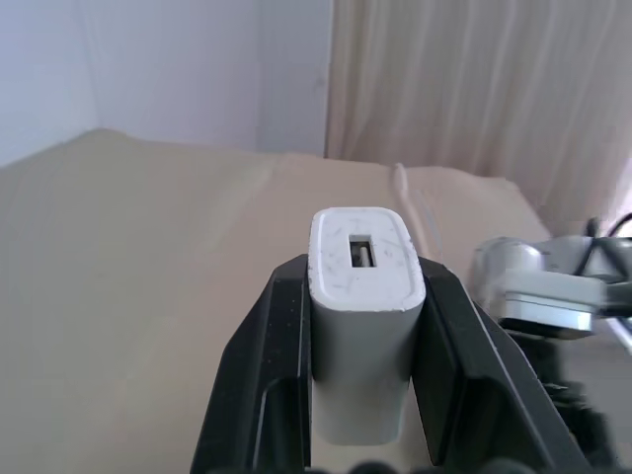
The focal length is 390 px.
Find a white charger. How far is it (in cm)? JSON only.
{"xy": [367, 288], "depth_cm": 7.2}
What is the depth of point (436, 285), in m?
0.077
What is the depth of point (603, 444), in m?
0.192
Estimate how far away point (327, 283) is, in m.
0.074
